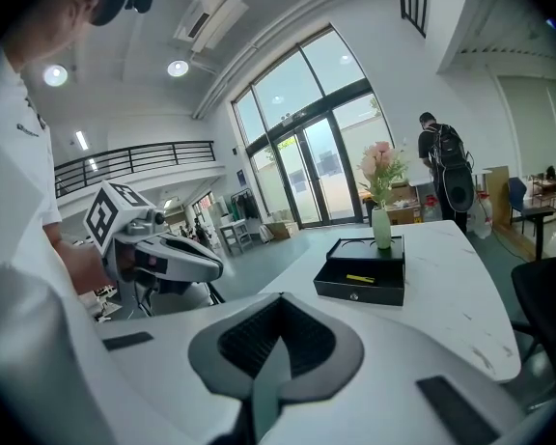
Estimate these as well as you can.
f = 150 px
Q: Report the point-to-point distance between the point at (x=350, y=166) and the point at (x=188, y=174). Measure in metres. Digits only.
A: 4.40
Q: The point at (x=227, y=297) to the point at (x=324, y=197), how far (metres)? Digits only.
A: 2.85
Q: Compute the depth of the point at (x=227, y=297) in camera coordinates. Measure in metres. Digits only.
A: 1.87
